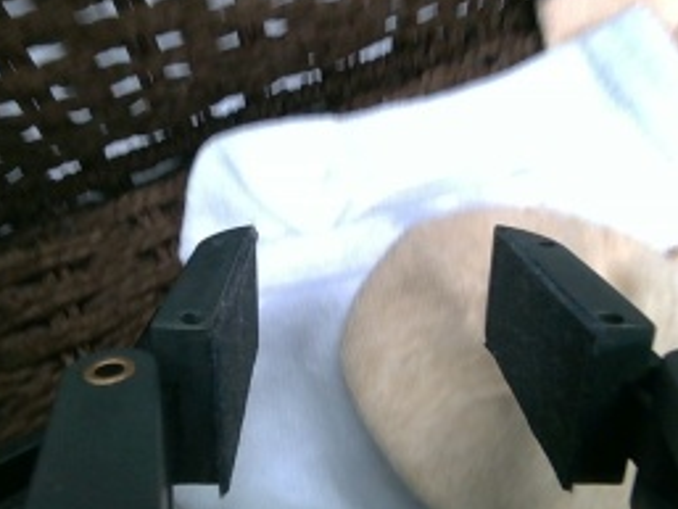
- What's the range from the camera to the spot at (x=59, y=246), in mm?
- about 153 millimetres
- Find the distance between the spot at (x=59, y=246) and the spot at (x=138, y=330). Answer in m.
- about 0.034 metres
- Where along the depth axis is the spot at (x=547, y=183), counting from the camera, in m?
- about 0.160 metres
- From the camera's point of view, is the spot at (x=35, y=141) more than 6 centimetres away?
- yes
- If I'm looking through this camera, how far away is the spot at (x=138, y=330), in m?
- about 0.145 metres
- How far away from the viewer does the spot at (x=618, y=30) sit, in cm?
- about 17.6 centimetres
